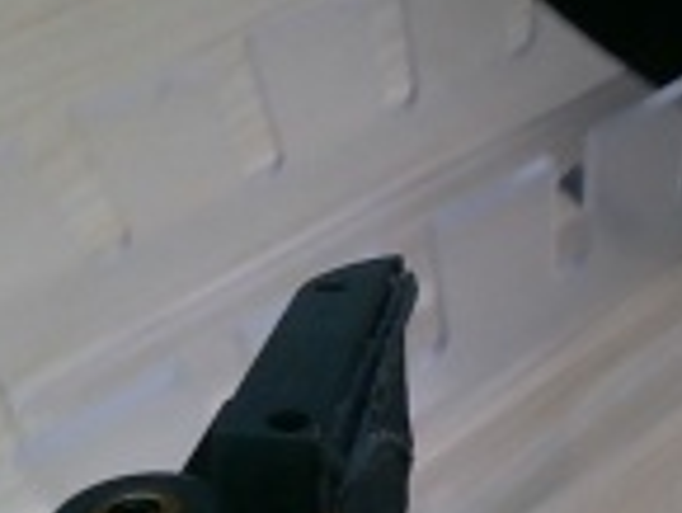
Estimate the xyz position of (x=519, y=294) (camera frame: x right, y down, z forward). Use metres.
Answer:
(0.039, 0.008, 0.220)

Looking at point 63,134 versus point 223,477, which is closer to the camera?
point 223,477

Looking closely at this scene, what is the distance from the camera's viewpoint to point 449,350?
22.3cm

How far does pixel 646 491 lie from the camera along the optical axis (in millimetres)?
218

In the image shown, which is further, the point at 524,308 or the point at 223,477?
the point at 524,308

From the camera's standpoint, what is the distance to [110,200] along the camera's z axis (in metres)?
0.229

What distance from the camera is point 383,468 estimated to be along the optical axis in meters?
0.089

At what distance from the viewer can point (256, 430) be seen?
0.248 ft

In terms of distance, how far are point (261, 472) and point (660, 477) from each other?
168mm

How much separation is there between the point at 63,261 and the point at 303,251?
0.195 ft

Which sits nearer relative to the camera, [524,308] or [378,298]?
[378,298]

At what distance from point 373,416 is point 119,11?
0.279 metres

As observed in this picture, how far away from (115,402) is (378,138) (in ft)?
0.360

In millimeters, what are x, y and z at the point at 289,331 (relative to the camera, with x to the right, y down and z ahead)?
(-4, 7, 93)

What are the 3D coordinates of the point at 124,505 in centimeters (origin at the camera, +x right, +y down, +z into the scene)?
(-1.5, 1.8, 7.5)

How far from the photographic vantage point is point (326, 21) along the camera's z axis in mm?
227

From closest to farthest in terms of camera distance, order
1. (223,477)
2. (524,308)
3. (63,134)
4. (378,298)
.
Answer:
(223,477) < (378,298) < (524,308) < (63,134)

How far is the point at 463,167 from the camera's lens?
280mm

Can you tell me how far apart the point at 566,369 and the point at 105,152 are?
11.3 cm

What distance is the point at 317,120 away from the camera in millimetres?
243

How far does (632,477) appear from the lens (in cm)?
22.1

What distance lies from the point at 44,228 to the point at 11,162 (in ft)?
0.059

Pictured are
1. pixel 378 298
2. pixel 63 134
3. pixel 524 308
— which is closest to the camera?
pixel 378 298
